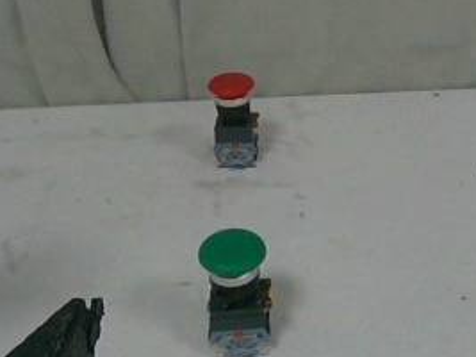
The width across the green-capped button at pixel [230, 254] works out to 3.8 cm.
